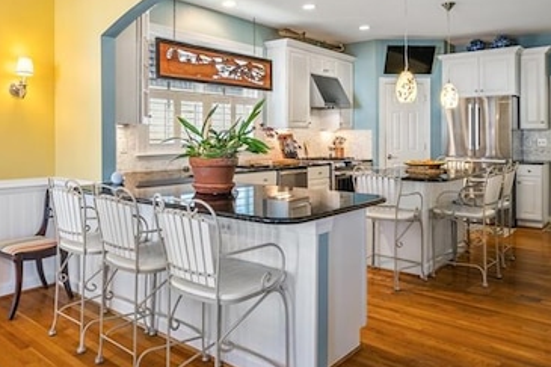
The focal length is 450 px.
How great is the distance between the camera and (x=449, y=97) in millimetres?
5442

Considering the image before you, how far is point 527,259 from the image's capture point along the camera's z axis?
16.8ft

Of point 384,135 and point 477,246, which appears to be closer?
point 477,246

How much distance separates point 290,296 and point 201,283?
1.74 feet

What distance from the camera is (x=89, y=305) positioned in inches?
139

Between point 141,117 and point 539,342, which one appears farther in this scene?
point 141,117

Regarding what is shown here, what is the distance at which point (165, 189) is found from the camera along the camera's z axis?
10.3 ft

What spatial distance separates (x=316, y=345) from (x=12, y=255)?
2.27 meters

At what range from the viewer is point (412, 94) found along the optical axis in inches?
193

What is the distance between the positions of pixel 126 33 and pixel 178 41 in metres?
1.07

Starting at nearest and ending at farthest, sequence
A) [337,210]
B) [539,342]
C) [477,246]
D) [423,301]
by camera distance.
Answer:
[337,210] < [539,342] < [423,301] < [477,246]

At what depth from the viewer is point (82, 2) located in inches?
136

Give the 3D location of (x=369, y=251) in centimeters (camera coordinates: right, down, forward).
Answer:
(92, 66, 473)

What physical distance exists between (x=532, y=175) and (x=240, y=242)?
5.72 m

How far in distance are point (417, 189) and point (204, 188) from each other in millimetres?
2327

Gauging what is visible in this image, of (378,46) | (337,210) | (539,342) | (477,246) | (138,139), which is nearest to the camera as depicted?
(337,210)

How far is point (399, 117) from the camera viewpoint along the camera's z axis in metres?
7.45

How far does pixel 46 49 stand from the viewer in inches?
146

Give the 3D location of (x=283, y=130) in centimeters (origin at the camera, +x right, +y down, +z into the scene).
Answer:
(9, -78, 648)

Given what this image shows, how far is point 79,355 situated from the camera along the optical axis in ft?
8.98

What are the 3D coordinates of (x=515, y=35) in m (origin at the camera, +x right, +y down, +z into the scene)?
(3.57, -2.24, 6.88)

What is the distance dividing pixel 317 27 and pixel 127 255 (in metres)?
4.85

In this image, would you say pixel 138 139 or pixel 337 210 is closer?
pixel 337 210
